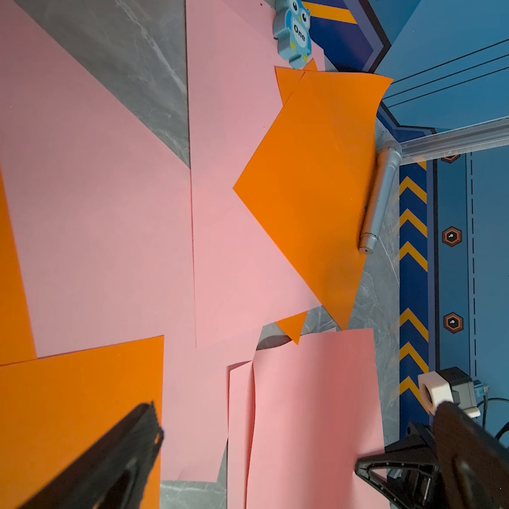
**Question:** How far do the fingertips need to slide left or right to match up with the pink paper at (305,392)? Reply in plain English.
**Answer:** It's 0.4 inches to the right.

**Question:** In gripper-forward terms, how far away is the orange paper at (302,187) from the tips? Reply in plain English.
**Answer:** About 12.2 inches, forward only.

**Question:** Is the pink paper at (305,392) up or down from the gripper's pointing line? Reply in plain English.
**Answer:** Move the gripper down.

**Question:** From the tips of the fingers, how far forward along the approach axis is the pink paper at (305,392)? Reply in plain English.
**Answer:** Approximately 7.5 inches.

